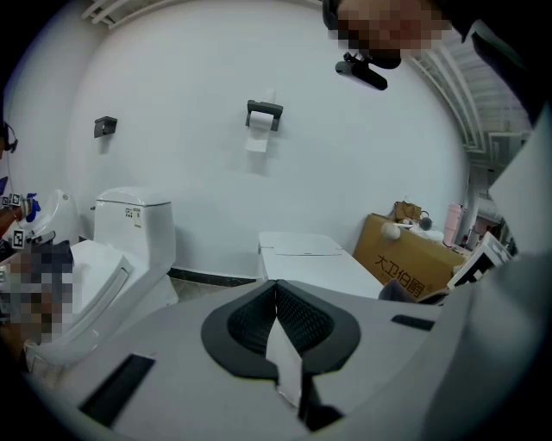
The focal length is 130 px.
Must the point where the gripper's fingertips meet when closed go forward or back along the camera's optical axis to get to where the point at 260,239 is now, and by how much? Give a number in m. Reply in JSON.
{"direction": "forward", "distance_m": 0.426}

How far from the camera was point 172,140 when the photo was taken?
54.6cm

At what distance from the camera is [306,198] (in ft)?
2.424

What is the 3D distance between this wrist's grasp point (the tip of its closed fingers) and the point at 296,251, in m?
0.398

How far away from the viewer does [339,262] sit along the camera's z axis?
18.35 inches

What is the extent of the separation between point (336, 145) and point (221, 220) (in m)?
0.799

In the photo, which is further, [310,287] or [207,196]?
[207,196]

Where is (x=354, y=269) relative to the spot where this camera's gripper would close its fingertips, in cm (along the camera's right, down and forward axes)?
(28.8, 13.9, 32.4)

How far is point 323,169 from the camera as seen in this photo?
2.291 feet

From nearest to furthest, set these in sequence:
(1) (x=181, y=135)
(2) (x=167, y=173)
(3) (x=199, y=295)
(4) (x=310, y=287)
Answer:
(4) (x=310, y=287) < (1) (x=181, y=135) < (2) (x=167, y=173) < (3) (x=199, y=295)

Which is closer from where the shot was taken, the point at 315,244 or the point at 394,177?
the point at 315,244

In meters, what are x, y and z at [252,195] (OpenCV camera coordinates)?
(-0.129, -0.125, 0.697)

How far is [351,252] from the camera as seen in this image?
2.989 feet

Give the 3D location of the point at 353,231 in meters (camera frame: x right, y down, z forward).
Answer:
(0.552, 0.090, 0.851)

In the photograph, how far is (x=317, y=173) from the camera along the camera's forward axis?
0.703 metres

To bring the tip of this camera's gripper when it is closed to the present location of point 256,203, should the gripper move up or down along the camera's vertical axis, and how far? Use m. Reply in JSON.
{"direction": "up", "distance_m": 0.137}

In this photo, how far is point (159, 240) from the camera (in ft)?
1.376

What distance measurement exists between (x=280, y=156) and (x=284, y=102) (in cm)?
31.1

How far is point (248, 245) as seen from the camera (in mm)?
782

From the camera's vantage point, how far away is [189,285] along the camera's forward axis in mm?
768

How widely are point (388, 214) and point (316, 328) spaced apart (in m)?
1.188

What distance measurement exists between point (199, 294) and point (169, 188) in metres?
0.701

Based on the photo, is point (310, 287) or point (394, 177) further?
point (394, 177)

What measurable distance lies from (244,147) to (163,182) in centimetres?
51.6

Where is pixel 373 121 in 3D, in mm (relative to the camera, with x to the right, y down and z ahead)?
(649, -656, 627)

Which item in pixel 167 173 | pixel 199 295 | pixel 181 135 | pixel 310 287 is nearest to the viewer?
pixel 310 287

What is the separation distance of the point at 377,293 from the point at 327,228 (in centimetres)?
53.0
